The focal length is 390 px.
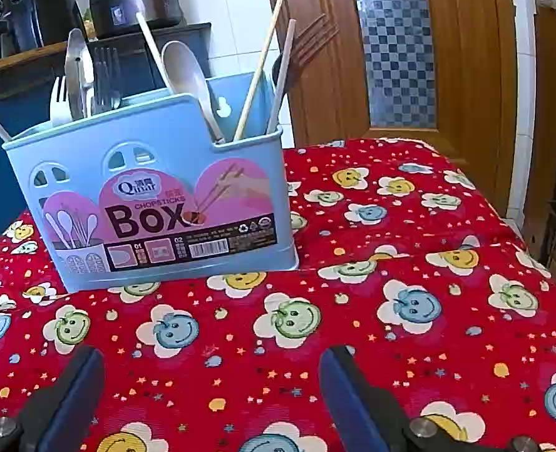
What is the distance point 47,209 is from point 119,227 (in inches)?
2.23

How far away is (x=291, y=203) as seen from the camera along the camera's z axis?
38.3cm

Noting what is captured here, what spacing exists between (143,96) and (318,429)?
25.1 centimetres

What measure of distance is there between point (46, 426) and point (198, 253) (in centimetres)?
20.1

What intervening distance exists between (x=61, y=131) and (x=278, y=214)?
156 millimetres

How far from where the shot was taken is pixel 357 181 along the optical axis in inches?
15.78

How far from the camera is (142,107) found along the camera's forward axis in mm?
210

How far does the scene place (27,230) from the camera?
1.369 ft

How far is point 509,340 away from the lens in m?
0.18

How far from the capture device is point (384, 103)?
132.1 cm

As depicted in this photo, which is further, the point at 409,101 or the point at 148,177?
the point at 409,101

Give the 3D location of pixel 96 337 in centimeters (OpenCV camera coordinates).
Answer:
(-11.5, 7.2, 22.0)

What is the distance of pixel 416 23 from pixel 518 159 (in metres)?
0.61

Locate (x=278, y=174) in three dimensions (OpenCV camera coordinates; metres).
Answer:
(0.001, -0.034, 0.253)

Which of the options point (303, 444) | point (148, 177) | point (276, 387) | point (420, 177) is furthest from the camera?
point (420, 177)

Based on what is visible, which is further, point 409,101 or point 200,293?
point 409,101

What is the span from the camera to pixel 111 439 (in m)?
0.16

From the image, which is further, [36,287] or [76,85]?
[36,287]

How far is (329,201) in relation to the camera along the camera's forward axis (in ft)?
1.23

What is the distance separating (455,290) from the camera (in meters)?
0.22

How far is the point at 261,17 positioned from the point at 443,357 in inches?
54.96

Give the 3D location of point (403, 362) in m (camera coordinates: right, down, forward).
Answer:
(0.068, 0.069, 0.185)

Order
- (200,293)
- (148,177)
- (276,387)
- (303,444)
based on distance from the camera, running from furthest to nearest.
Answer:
(200,293) → (148,177) → (276,387) → (303,444)
